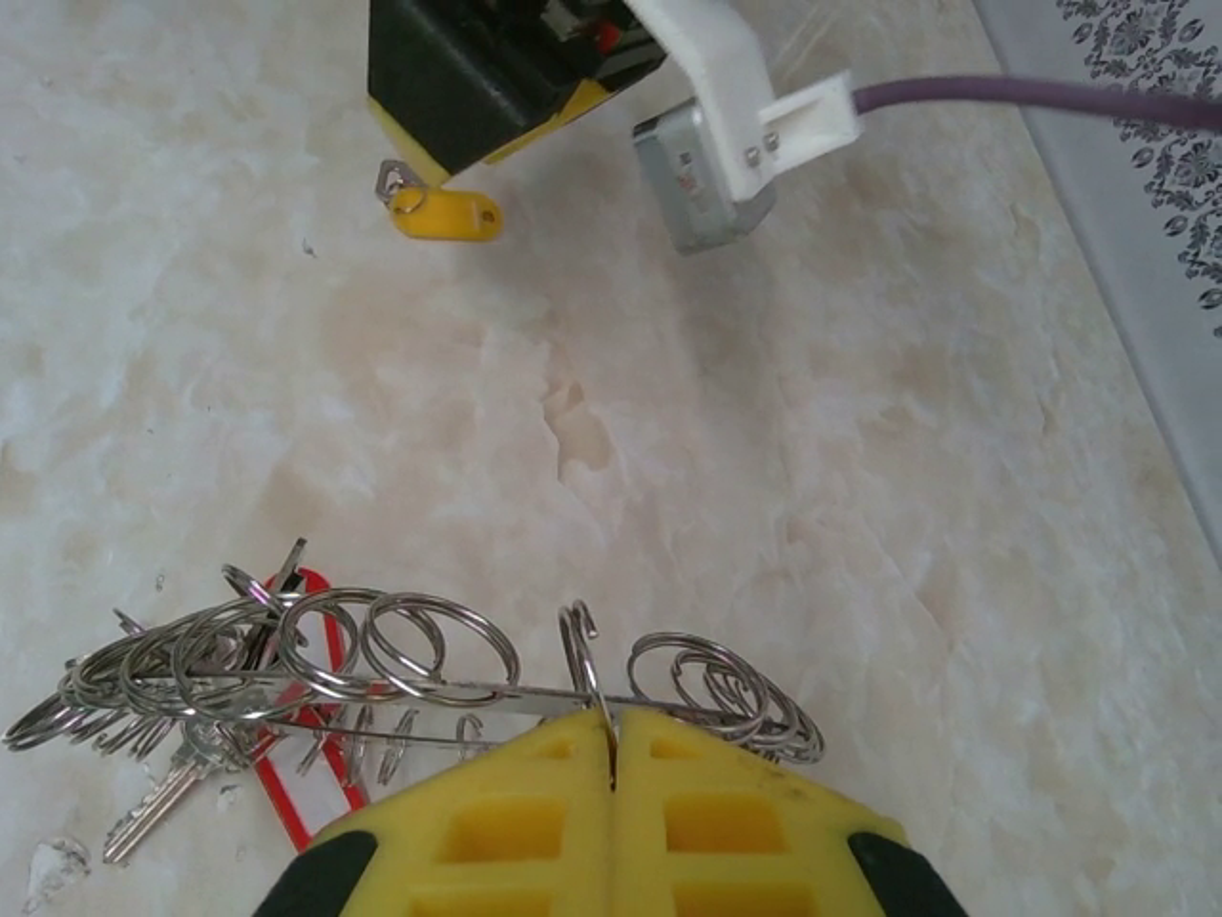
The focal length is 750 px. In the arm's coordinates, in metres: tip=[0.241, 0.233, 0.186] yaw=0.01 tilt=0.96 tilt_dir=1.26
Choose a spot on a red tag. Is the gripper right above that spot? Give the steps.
Red tag: pixel (317, 774)
Going straight down, the gripper lands at: (389, 791)
Offset right in the image ~ -0.022 m
Offset up in the image ~ 0.004 m
Image right, in the arm's axes = (cos(yaw), sin(yaw)) = (cos(0.01), sin(0.01)) = (1.000, 0.010)
Image up, in the arm's axes = (-sin(yaw), cos(yaw)) = (-0.010, 1.000)
Move = offset right * image right + offset up * image up = -0.022 * (1.000, 0.010) + 0.004 * (-0.010, 1.000) = (-0.022, 0.004) m
Target = tip + move = (0.241, 0.233) + (-0.022, 0.004) = (0.219, 0.237) m
Length of the move = sqrt((-0.022)**2 + 0.004**2) = 0.022 m
Lined up (within 0.02 m)? 0.022 >= 0.02, so no
